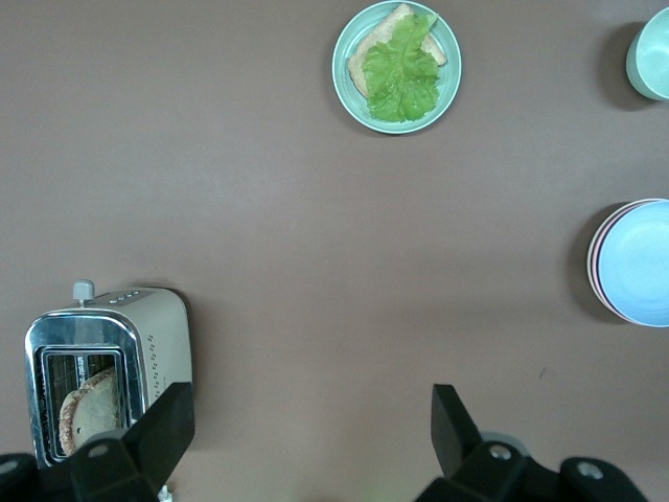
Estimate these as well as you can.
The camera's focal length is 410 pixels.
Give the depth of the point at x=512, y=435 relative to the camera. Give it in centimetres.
Roughly 70.8 cm from the viewpoint.
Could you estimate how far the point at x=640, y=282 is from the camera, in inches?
That's 26.2 in.
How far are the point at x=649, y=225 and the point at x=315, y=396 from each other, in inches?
approx 24.5 in
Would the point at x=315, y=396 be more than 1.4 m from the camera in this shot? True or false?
False
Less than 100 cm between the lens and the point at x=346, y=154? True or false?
True
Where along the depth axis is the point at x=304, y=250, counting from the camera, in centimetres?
Approximately 67.5 cm.
